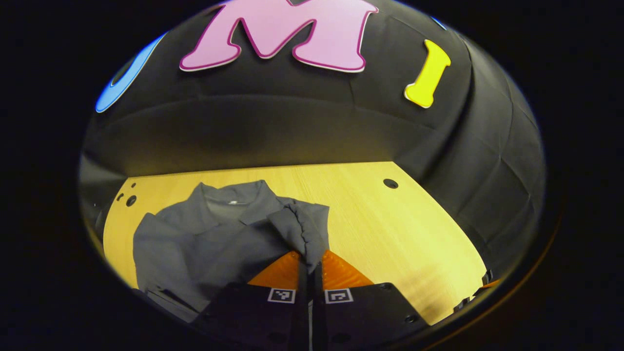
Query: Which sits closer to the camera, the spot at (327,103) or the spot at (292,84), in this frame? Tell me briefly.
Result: The spot at (292,84), it seems.
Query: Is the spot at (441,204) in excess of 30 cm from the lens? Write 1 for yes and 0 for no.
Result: 1
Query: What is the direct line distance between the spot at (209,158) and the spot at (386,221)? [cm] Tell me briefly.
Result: approx 48.1 cm
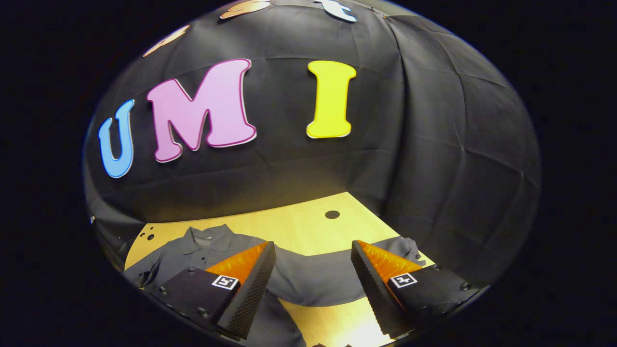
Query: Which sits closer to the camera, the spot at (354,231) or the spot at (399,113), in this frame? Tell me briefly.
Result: The spot at (354,231), it seems.
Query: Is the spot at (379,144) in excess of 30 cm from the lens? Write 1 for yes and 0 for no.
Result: 1
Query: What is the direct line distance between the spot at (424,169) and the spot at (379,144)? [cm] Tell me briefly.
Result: approx 25.4 cm
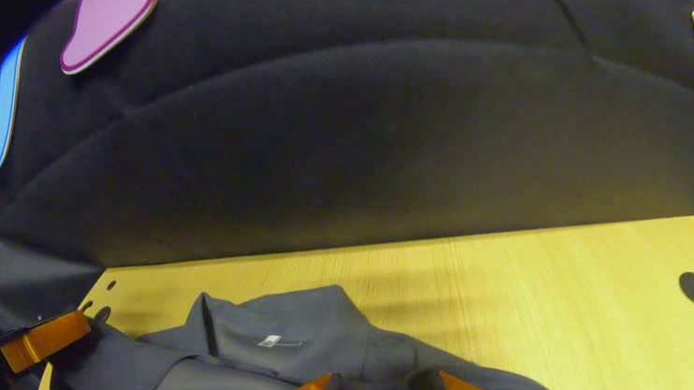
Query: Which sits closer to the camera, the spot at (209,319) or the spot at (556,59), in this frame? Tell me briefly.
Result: The spot at (556,59), it seems.
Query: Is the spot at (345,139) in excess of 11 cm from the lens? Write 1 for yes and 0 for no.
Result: 1
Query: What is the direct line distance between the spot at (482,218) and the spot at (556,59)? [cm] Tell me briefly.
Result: approx 21.0 cm
